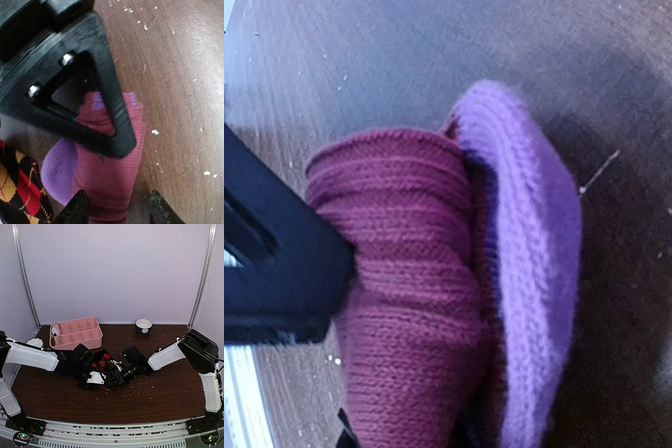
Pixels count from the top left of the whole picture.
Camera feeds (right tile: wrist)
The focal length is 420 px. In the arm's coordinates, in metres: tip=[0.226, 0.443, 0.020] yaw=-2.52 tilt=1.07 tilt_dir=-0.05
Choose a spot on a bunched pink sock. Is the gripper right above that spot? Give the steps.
Bunched pink sock: at (405, 280)
Spot straight below the gripper: (444, 415)
Error right in the image ≈ 0.020 m (as if seen from straight overhead; perspective puts the point's pixel left of the landing spot)
Error up in the image ≈ 0.038 m
Image right, in the arm's axes = (cos(yaw), sin(yaw)) = (cos(-2.52), sin(-2.52)) = (-0.813, -0.582)
Image up, in the arm's axes = (-sin(yaw), cos(yaw)) = (0.582, -0.813)
Move = error right * image right + error up * image up = 0.020 * (-0.813, -0.582) + 0.038 * (0.582, -0.813) = (0.006, -0.043) m
Goal = tip + move = (0.226, 0.443) + (0.006, -0.043) = (0.232, 0.400) m
Length of the move = sqrt(0.006^2 + (-0.043)^2) = 0.043 m
Lined up (within 0.02 m)? 0.043 >= 0.02, so no
